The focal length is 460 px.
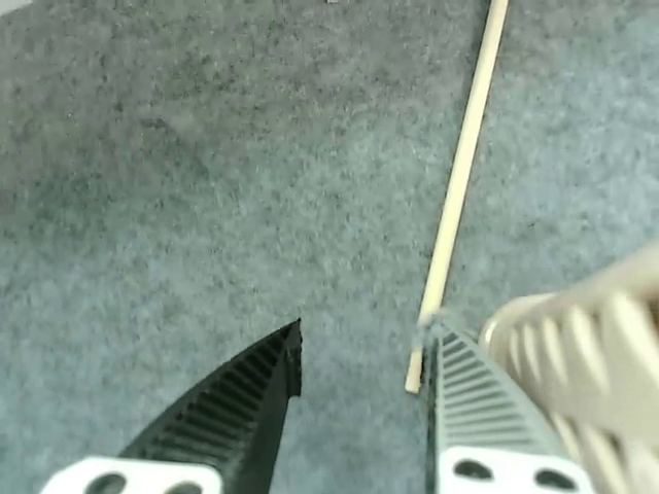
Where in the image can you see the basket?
(586, 340)

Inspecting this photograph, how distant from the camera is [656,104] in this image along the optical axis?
5.63 inches

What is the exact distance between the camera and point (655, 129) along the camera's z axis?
5.62 inches
